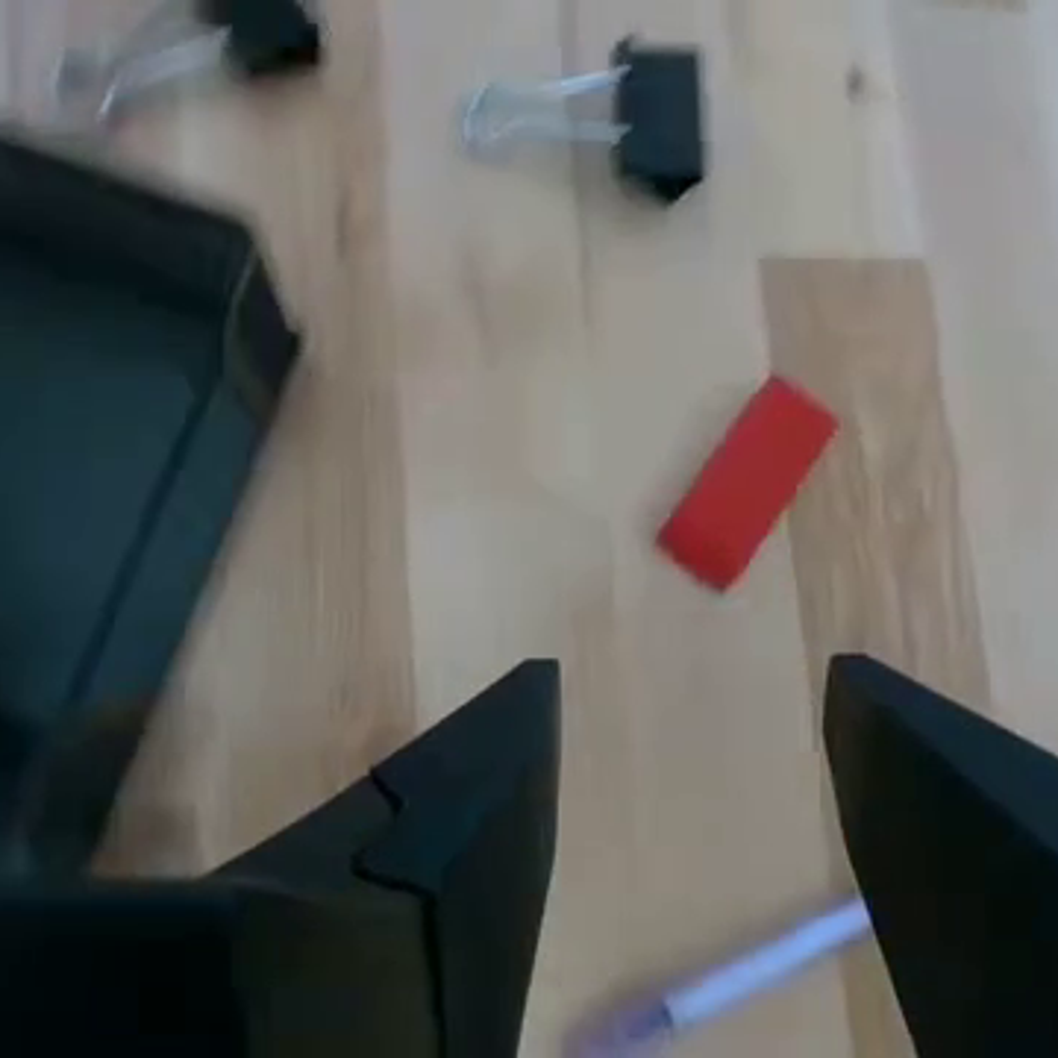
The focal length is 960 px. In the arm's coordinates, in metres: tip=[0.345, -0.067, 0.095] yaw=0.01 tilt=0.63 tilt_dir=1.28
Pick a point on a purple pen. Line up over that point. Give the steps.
Purple pen: pixel (721, 994)
Spot straight below the gripper: (565, 740)
Offset right in the image: about 0.032 m
Offset up in the image: about -0.051 m
Image right, in the arm's axes = (cos(yaw), sin(yaw)) = (cos(0.01), sin(0.01)) = (1.000, 0.010)
Image up, in the arm's axes = (-sin(yaw), cos(yaw)) = (-0.010, 1.000)
Move = offset right * image right + offset up * image up = 0.032 * (1.000, 0.010) + (-0.051) * (-0.010, 1.000) = (0.033, -0.051) m
Goal = tip + move = (0.345, -0.067) + (0.033, -0.051) = (0.378, -0.118) m
Distance to move = sqrt(0.033^2 + (-0.051)^2) = 0.061 m
Lined up before the move (within 0.02 m)? 0.061 >= 0.02, so no
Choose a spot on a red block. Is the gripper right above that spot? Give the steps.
Red block: pixel (715, 530)
Spot straight below the gripper: (565, 740)
Offset right in the image: about 0.032 m
Offset up in the image: about 0.046 m
Image right, in the arm's axes = (cos(yaw), sin(yaw)) = (cos(0.01), sin(0.01)) = (1.000, 0.010)
Image up, in the arm's axes = (-sin(yaw), cos(yaw)) = (-0.010, 1.000)
Move = offset right * image right + offset up * image up = 0.032 * (1.000, 0.010) + 0.046 * (-0.010, 1.000) = (0.032, 0.046) m
Goal = tip + move = (0.345, -0.067) + (0.032, 0.046) = (0.377, -0.021) m
Distance to move = sqrt(0.032^2 + 0.046^2) = 0.056 m
Lined up (within 0.02 m)? 0.056 >= 0.02, so no
